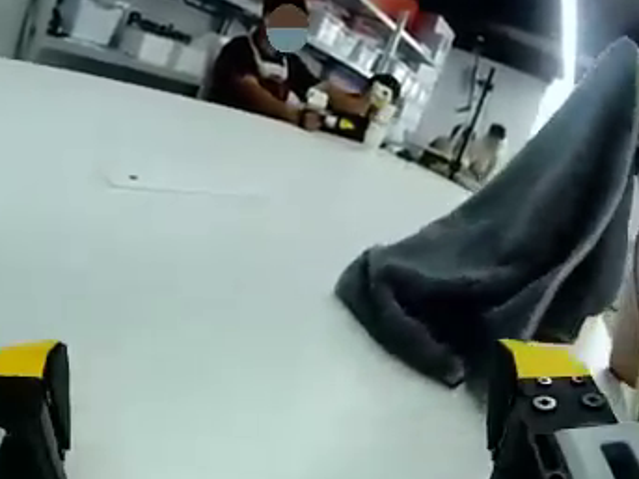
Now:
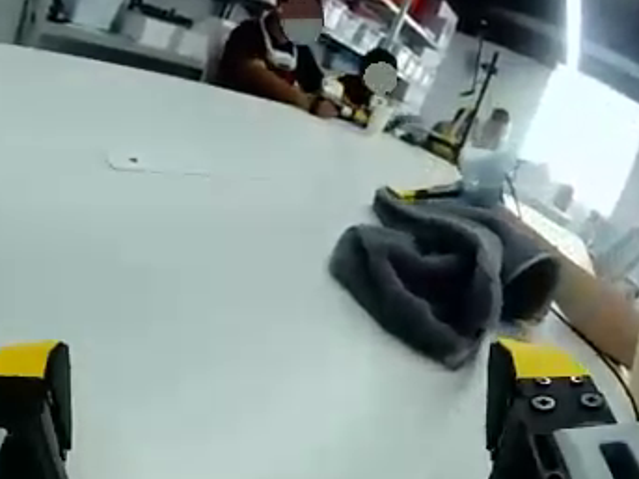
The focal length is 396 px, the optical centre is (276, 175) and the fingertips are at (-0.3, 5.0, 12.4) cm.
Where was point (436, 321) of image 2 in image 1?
[436, 342]
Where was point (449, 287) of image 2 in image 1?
[452, 308]
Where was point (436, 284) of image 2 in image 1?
[438, 305]
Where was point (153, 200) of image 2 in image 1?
[154, 218]
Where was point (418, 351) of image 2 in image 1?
[419, 372]
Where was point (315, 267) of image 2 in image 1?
[318, 289]
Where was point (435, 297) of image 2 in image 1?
[435, 318]
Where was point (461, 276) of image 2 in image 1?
[463, 296]
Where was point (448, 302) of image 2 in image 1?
[451, 323]
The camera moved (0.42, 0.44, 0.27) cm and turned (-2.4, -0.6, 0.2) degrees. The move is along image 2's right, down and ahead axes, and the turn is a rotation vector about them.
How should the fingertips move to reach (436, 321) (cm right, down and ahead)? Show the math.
Match in image 1: (436, 342)
Lens distortion: too large to triangulate
Depth by eye ≈ 27.2 cm
Right of the camera ≈ 12.3 cm
Down from the camera ≈ 11.2 cm
Offset = (right, down, depth) - fingertips = (12.3, 11.2, 27.2) - (-0.3, 5.0, 12.4) = (12.6, 6.2, 14.8) cm
Between the fingers? no
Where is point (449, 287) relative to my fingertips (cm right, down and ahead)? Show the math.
Match in image 1: (452, 308)
Lens distortion: too large to triangulate
Depth by eye ≈ 29.0 cm
Right of the camera ≈ 14.1 cm
Down from the camera ≈ 9.1 cm
Offset = (right, down, depth) - fingertips = (14.1, 9.1, 29.0) - (-0.3, 5.0, 12.4) = (14.4, 4.1, 16.6) cm
Between the fingers? no
